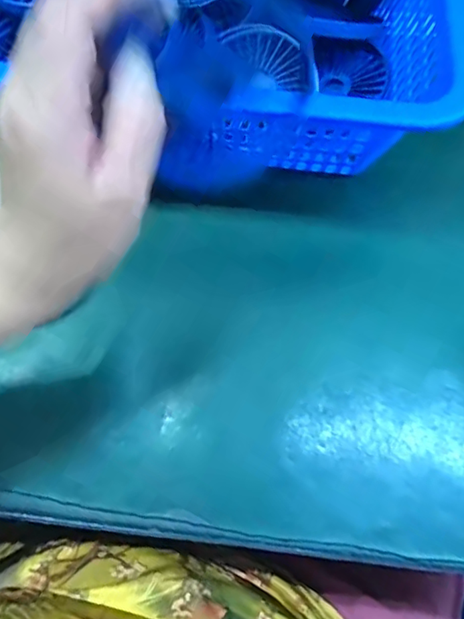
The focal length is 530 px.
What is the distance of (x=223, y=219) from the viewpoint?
1.320 ft

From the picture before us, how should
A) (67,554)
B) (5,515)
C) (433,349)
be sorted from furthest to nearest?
(433,349)
(67,554)
(5,515)

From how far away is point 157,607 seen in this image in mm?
329

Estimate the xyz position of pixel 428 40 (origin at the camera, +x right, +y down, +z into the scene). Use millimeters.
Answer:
(128, -175, 333)

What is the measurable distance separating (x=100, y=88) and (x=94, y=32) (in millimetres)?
20

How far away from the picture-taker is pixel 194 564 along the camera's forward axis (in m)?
0.36

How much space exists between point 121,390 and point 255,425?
92 mm

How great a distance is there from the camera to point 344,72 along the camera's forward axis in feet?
1.27

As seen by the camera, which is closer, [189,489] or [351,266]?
[189,489]

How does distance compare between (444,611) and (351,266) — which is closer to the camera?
(351,266)

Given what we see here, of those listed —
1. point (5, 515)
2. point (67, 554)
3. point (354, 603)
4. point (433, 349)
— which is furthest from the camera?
point (354, 603)

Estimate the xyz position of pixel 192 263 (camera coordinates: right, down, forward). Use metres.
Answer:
(-0.029, -0.035, 0.395)

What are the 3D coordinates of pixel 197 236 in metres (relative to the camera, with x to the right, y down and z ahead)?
(-0.025, -0.055, 0.396)

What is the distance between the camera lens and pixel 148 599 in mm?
329

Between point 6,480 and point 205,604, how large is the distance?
5.55 inches

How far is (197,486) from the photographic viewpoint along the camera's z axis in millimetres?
332

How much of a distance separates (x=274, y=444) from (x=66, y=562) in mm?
149

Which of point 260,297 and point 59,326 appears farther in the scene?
point 260,297

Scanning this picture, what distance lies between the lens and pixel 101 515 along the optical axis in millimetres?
324

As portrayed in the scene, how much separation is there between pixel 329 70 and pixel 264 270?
0.523 ft

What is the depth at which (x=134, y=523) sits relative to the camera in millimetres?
321

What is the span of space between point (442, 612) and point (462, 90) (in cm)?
45.1

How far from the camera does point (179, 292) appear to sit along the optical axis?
0.39 m
